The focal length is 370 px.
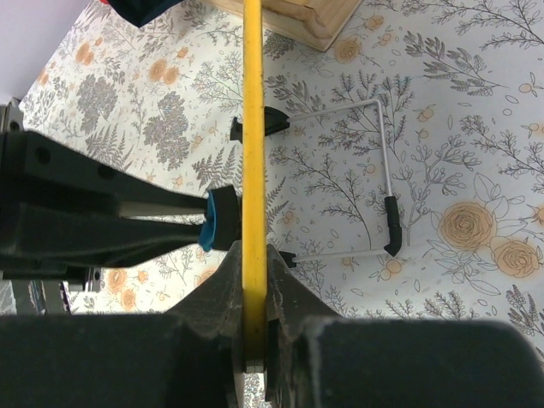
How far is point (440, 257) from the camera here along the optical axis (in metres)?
0.301

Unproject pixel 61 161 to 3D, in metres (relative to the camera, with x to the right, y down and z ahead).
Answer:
(-0.099, -0.020, 0.170)

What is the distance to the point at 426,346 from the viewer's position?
0.032 m

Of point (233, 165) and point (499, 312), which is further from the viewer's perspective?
point (233, 165)

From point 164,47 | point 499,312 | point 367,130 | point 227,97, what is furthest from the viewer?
point 164,47

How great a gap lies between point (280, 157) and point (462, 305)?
0.221 m

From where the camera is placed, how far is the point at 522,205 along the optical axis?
282 millimetres

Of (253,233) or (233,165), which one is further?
(233,165)

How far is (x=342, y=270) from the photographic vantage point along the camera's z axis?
0.340 metres

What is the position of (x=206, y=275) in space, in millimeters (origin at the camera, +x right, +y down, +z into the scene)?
(-75, 82, 421)

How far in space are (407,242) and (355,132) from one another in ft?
0.388

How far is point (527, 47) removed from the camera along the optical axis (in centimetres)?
30.8

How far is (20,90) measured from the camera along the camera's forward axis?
874 mm

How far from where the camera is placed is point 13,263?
0.159 m

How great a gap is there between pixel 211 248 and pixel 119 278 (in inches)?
13.93

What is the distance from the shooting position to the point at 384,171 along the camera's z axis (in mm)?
343

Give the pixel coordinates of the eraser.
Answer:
(211, 220)

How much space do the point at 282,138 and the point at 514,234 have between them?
23.3 centimetres
